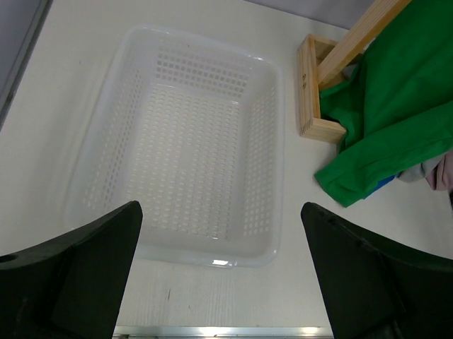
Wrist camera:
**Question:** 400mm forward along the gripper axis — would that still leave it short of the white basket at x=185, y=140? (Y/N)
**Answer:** N

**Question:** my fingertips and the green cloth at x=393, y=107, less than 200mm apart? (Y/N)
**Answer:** N

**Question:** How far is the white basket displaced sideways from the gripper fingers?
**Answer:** 75mm to the left

